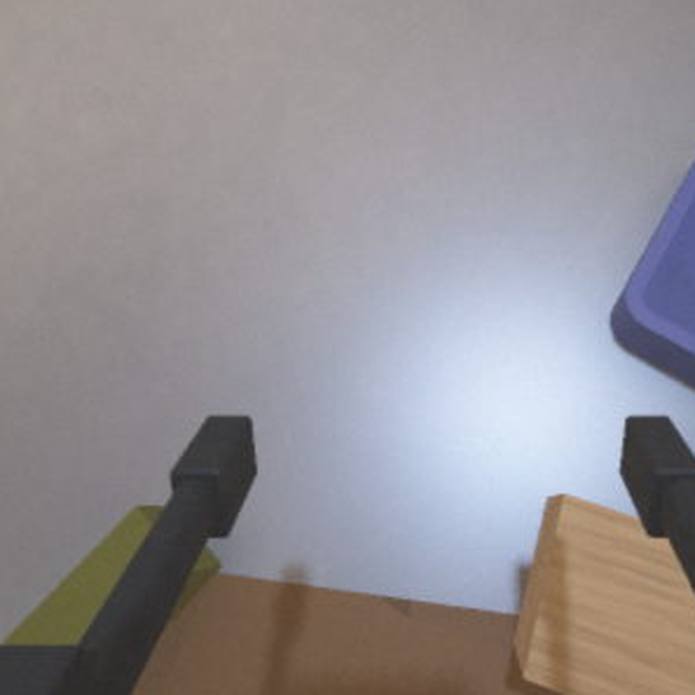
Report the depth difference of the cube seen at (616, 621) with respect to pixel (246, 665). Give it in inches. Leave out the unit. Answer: -3.0
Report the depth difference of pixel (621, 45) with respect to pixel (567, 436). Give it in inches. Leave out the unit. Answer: 1.8
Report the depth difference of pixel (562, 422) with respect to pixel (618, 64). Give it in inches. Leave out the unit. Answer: -1.6
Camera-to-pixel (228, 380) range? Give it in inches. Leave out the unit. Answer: 11.9
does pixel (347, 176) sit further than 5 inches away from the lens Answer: yes
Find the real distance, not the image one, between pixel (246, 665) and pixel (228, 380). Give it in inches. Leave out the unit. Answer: 4.6
